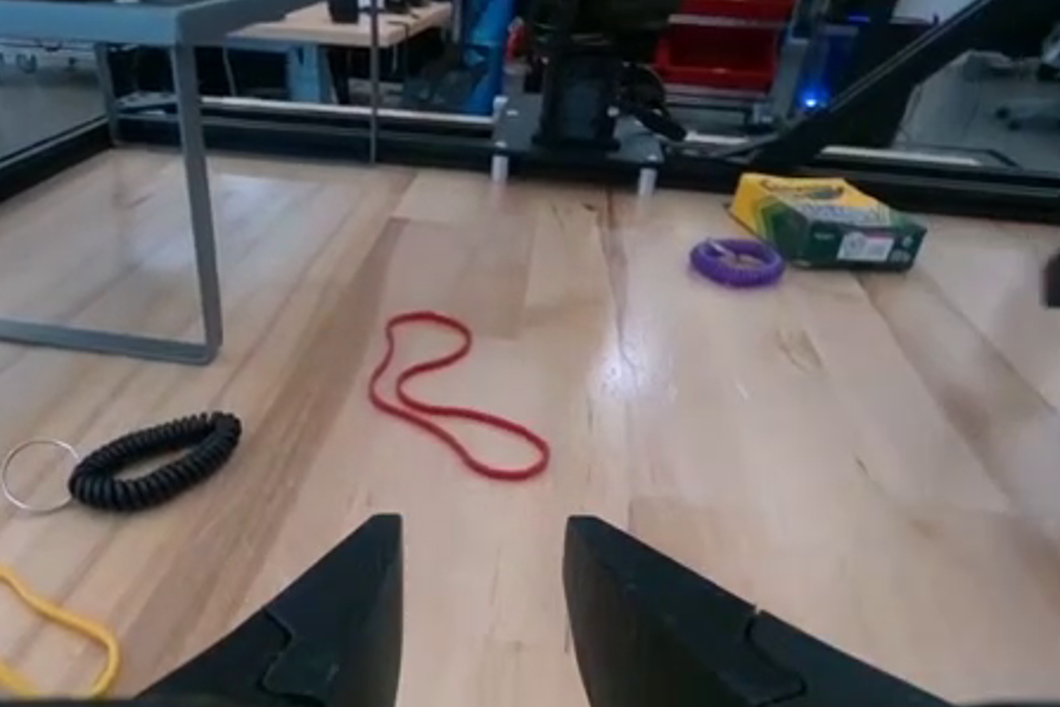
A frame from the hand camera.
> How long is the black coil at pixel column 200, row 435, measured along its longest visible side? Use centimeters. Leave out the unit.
5.8
